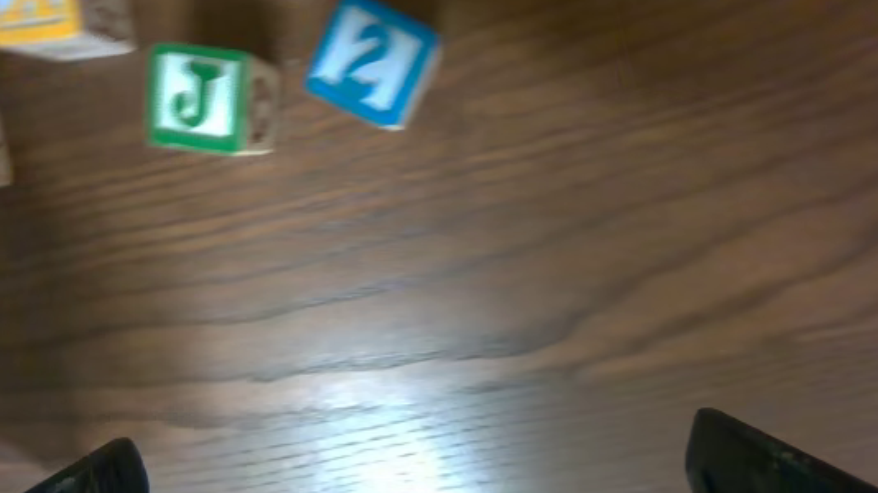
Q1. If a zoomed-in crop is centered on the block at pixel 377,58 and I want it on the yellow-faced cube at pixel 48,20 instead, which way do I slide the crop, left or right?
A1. left

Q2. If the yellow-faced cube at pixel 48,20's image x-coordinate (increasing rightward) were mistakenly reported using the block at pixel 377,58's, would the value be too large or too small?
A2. too large

